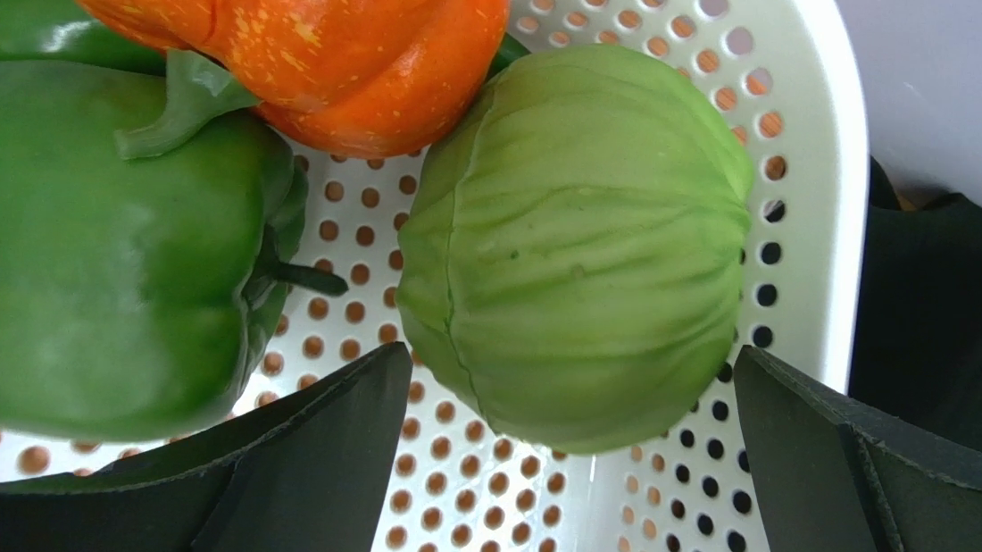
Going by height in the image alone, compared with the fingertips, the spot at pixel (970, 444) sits lower.
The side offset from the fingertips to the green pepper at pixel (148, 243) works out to 2.9 inches to the left.
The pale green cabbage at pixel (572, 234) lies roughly 2.0 inches from the fingertips.
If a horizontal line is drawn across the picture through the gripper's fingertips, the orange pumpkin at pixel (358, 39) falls above it.
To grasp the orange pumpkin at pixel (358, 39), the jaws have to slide left.
